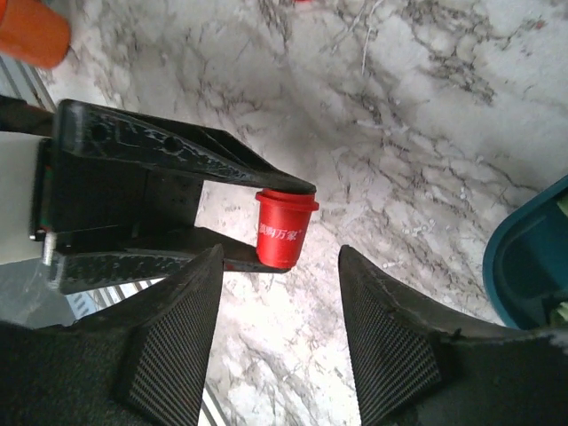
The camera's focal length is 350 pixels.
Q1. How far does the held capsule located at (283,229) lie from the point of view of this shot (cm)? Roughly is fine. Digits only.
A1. 19

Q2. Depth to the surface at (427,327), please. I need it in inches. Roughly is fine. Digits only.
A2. 3

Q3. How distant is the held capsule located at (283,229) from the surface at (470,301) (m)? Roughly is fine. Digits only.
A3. 0.19

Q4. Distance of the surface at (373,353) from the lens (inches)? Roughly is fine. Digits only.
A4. 4

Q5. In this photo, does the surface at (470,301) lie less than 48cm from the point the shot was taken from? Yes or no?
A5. yes

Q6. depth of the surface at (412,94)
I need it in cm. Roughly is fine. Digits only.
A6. 31

